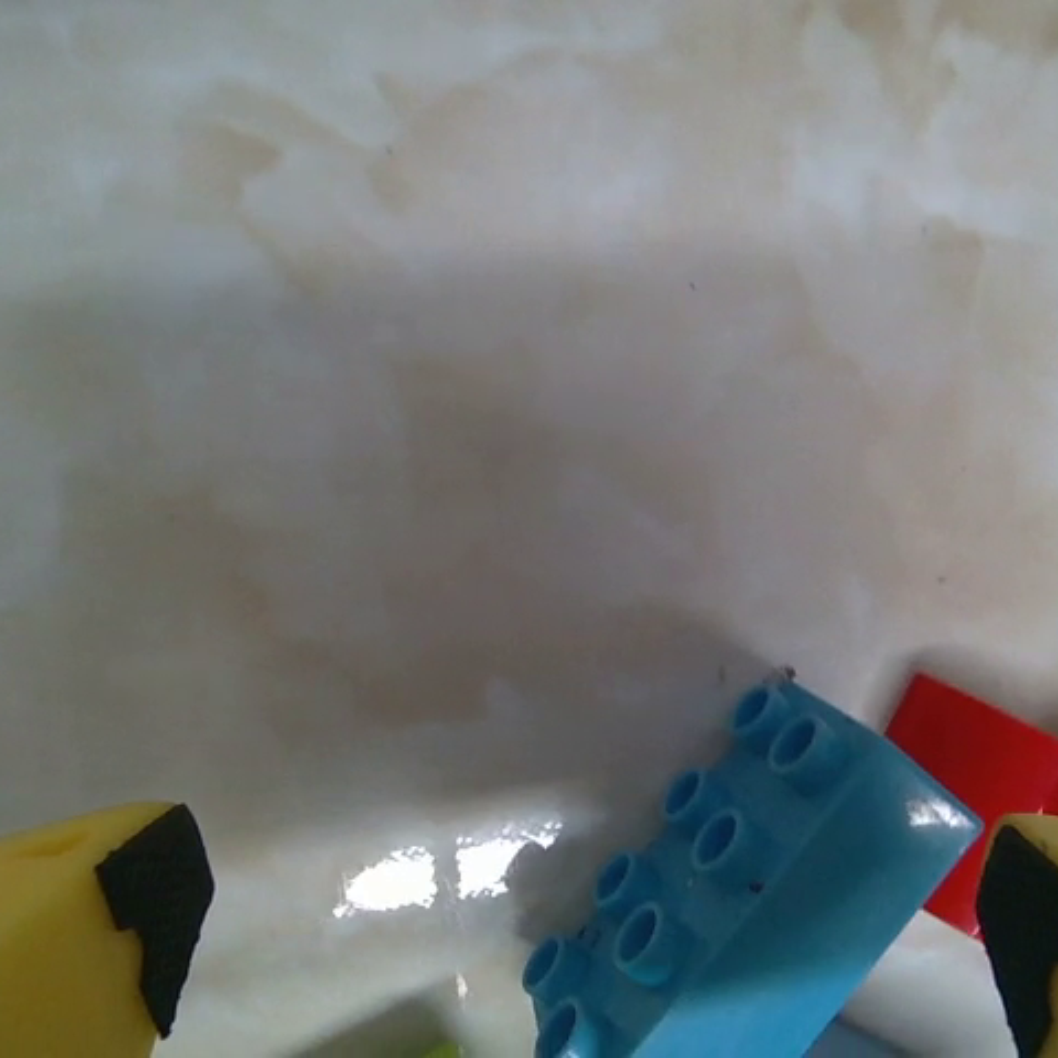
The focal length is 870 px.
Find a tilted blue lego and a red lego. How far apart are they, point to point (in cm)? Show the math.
Tilted blue lego: at (752, 904), depth: about 10.9 cm
Red lego: at (1017, 772), depth: about 12.7 cm
Offset in the image plane: about 4.4 cm
Depth offset = 12.7 - 10.9 = 1.8 cm
Total distance = sqrt(offset in the image plane^2 + depth offset^2) = sqrt(4.4^2 + 1.8^2) = 4.8 cm
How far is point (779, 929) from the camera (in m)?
0.110
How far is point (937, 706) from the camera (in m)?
0.136
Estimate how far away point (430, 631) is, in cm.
12.8
